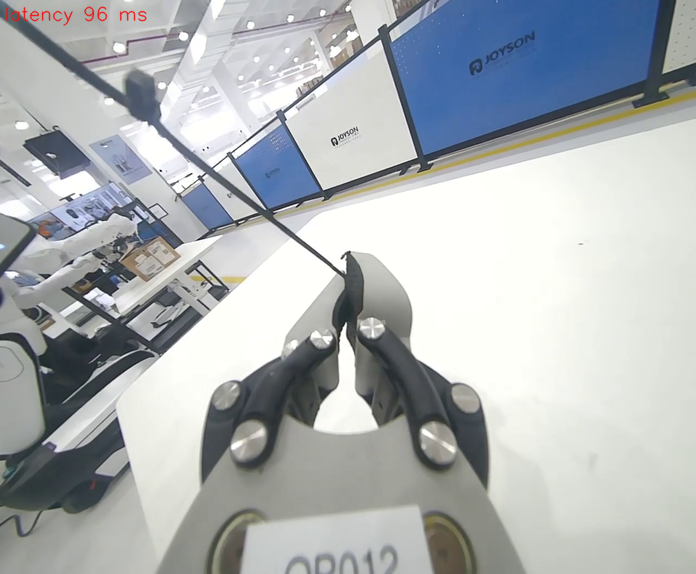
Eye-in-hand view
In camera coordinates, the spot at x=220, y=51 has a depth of 15.2 feet.
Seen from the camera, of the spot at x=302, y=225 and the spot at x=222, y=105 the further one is the spot at x=222, y=105.
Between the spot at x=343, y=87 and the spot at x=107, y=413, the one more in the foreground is the spot at x=107, y=413.
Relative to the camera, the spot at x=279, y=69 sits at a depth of 17.3 feet.
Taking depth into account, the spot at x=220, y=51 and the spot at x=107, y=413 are 20.3 feet apart.
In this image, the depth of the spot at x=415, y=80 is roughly 6.5 feet.
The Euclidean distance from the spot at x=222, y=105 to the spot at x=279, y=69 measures 4.9 feet.
